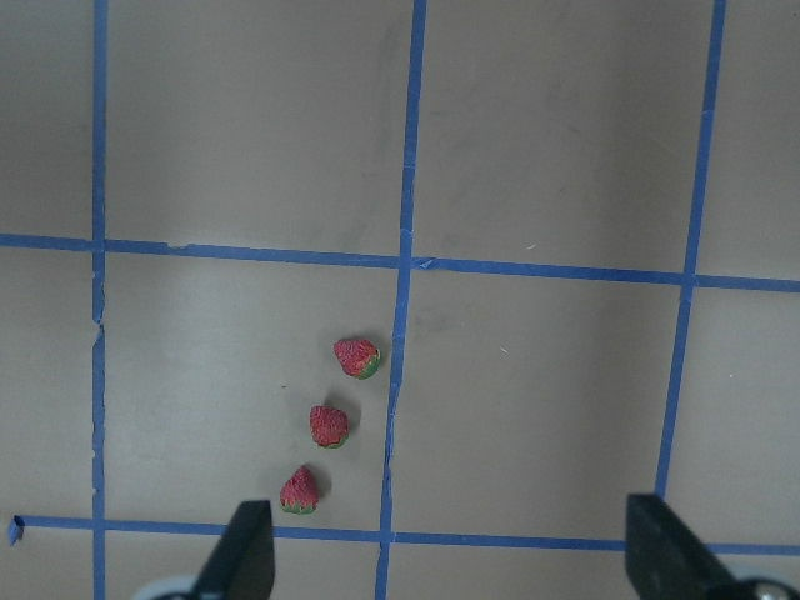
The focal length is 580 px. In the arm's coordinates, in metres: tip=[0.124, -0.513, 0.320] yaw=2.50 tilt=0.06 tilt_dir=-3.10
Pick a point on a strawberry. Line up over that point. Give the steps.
Strawberry: pixel (359, 356)
Going straight down, the gripper lands at: (404, 345)
Offset right in the image ≈ -0.036 m
Offset up in the image ≈ -0.004 m
Image right, in the arm's axes = (cos(yaw), sin(yaw)) = (cos(2.50), sin(2.50)) = (-0.801, 0.598)
Image up, in the arm's axes = (-sin(yaw), cos(yaw)) = (-0.598, -0.801)
Move = offset right × image right + offset up × image up = -0.036 × (-0.801, 0.598) + (-0.004) × (-0.598, -0.801) = (0.031, -0.018) m
Target = tip + move = (0.124, -0.513) + (0.031, -0.018) = (0.155, -0.531) m
Length of the move = √(0.031² + (-0.018)²) = 0.036 m
Already lined up (within 0.02 m)? 0.036 ≥ 0.02, so no
